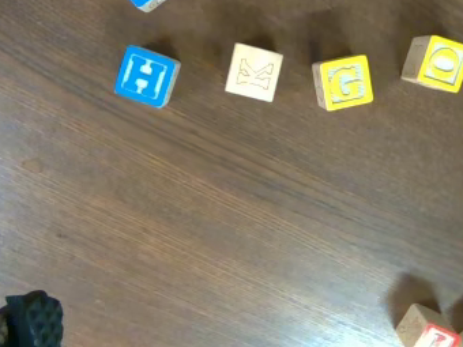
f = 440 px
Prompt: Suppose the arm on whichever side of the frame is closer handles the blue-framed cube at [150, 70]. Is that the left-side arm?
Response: yes

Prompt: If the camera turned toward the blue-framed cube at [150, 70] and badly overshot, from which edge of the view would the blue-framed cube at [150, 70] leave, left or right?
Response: right

